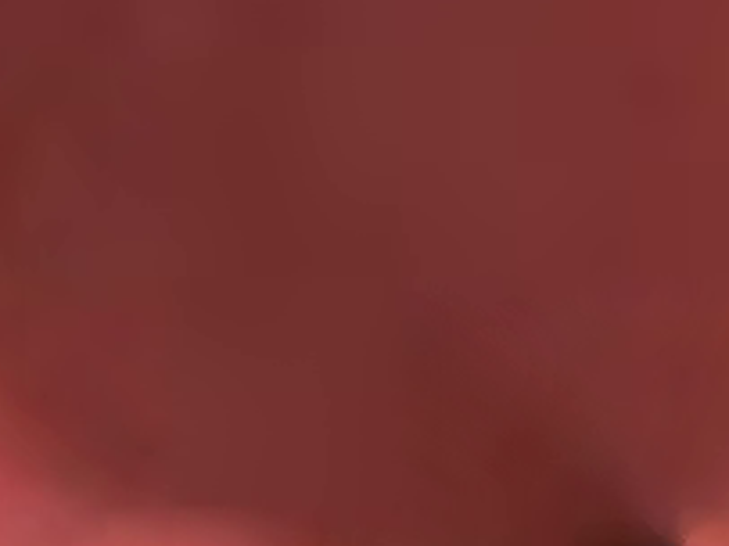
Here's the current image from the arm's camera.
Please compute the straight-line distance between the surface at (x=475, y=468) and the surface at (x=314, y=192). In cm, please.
About 2.8cm, straight-line.

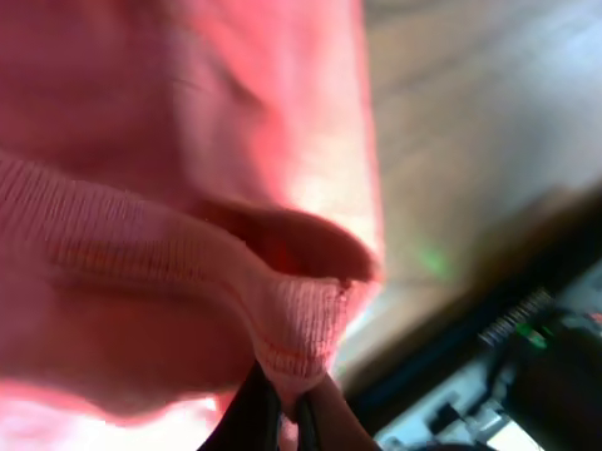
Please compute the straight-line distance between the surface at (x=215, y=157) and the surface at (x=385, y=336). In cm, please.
About 13.4cm, straight-line.

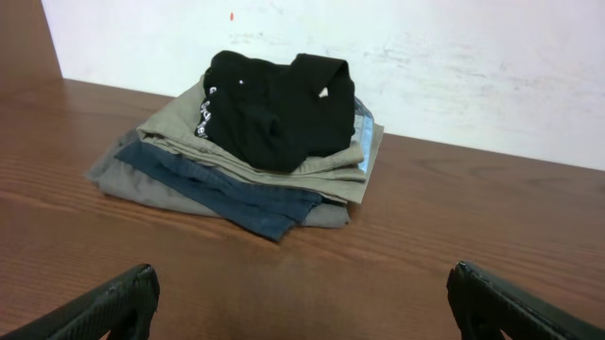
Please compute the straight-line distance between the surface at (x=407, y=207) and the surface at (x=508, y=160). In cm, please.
About 31.6cm, straight-line.

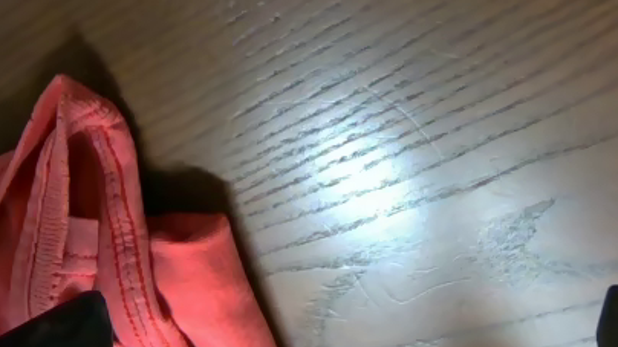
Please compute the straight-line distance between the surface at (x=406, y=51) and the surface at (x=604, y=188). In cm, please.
About 8.6cm, straight-line.

